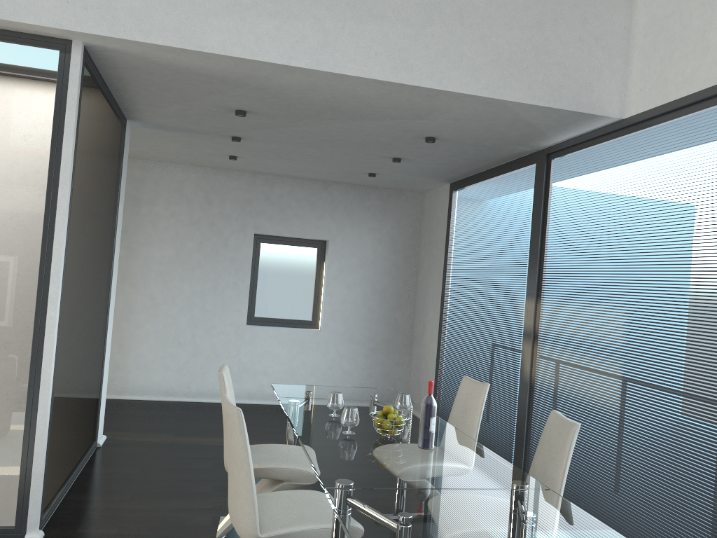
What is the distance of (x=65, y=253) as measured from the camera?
3.43 metres

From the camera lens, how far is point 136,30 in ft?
10.9

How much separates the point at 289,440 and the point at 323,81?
2.22 m

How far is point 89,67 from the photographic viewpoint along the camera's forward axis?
363cm

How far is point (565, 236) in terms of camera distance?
4.59 meters

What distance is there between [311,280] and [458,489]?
5378 mm

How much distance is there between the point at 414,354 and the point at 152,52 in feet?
16.6

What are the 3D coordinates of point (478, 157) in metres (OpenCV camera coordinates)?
(1.06, -0.98, 5.49)

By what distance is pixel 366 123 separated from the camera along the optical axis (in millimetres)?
4632

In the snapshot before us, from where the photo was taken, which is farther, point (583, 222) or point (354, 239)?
point (354, 239)

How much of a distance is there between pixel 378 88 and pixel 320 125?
43.7 inches

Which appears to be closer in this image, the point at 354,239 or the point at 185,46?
the point at 185,46

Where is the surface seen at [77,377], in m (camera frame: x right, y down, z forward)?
(-1.84, 0.71, 4.07)

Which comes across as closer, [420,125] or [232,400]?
[232,400]

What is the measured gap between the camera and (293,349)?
7.41 m

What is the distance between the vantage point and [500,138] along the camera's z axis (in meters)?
4.74

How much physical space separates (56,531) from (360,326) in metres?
4.54

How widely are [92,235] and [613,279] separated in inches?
135

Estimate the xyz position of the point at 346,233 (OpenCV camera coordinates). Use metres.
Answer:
(-0.15, -0.43, 7.56)

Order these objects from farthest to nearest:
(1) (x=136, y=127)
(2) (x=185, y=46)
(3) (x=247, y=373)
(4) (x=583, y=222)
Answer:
(3) (x=247, y=373) > (1) (x=136, y=127) > (4) (x=583, y=222) > (2) (x=185, y=46)

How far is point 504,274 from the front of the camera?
546cm

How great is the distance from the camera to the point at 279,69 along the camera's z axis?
11.7 ft

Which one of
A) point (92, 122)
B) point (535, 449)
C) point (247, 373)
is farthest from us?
point (247, 373)
